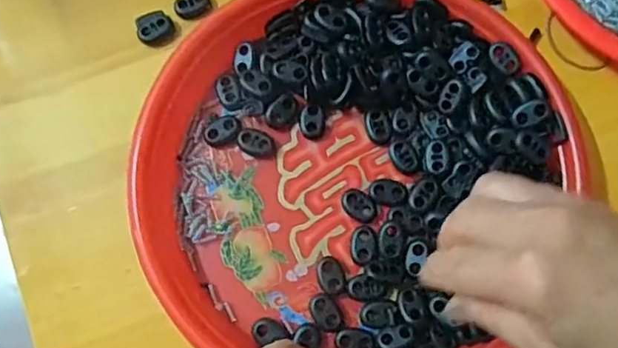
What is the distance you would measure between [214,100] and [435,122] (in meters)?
0.128

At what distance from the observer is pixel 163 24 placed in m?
0.354

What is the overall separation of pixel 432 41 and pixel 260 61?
0.099 m

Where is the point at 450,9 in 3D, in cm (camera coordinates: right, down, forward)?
(8.1, -9.4, 33.5)

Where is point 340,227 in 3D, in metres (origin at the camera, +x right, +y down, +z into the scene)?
(0.018, 0.030, 0.327)

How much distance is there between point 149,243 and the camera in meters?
0.305

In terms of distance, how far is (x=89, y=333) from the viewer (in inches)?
12.76

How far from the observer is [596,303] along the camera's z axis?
0.214 m

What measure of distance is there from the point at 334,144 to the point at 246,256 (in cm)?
8.0

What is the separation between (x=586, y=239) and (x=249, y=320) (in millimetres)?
177

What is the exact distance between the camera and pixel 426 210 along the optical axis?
0.316m

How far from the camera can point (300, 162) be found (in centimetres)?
33.5

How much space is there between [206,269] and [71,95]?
0.126 m

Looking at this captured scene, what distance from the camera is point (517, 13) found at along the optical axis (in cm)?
36.0

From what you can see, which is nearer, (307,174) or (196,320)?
(196,320)

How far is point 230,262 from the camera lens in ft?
1.060

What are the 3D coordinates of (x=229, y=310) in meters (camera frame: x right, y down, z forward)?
(-0.042, 0.074, 0.318)

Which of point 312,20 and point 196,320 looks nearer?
point 196,320

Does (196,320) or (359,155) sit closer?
(196,320)

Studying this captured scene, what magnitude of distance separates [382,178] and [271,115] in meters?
0.072

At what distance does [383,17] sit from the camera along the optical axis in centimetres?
33.5
